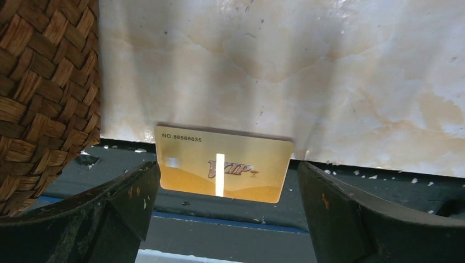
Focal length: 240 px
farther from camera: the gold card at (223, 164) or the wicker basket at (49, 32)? gold card
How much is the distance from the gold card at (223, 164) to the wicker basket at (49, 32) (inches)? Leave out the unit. 4.3
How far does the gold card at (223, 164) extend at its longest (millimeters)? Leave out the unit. 86
